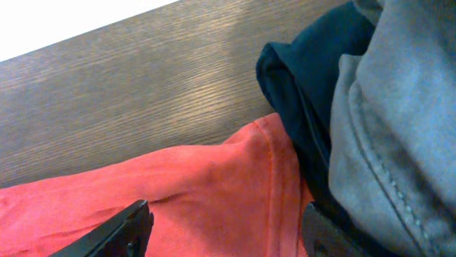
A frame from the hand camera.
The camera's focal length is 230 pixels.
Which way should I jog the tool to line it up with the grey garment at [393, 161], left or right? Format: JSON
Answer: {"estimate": "right"}
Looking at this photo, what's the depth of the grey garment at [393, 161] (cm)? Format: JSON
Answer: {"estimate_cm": 4.9}
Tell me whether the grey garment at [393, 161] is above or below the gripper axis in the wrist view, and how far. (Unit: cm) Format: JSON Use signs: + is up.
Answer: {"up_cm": 4.4}
